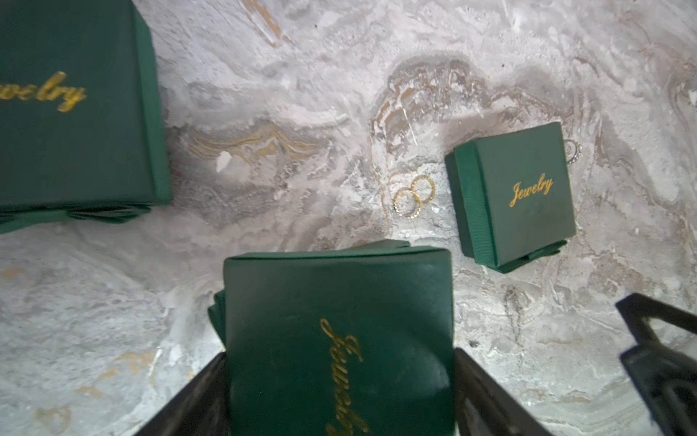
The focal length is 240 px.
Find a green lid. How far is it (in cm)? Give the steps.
Pixel: (339, 302)
Edges: (224, 344), (453, 337)
Apparent size = sqrt((453 - 224)^2 + (344 - 337)^2) = 229 px
True size ≈ 7.7 cm
Depth = focal length * true size / apparent size = 240 * 7.7 / 229 = 8.1 cm
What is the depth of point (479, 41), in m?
0.204
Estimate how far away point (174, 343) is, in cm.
14.3
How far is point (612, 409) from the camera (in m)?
0.263
